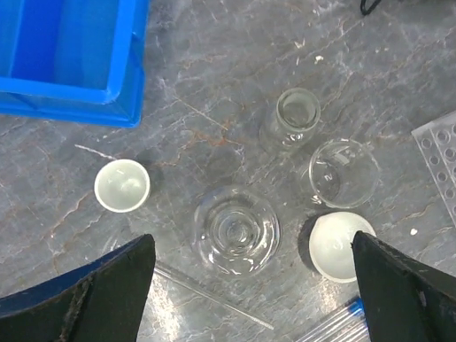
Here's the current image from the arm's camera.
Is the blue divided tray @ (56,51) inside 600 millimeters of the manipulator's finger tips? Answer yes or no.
Yes
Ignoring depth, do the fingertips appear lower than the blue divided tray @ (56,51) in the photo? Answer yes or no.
Yes
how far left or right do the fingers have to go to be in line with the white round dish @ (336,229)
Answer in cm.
Right 7.6 centimeters
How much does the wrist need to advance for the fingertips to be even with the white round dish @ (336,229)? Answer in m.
Roughly 0.107 meters
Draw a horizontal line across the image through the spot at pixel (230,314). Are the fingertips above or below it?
Above
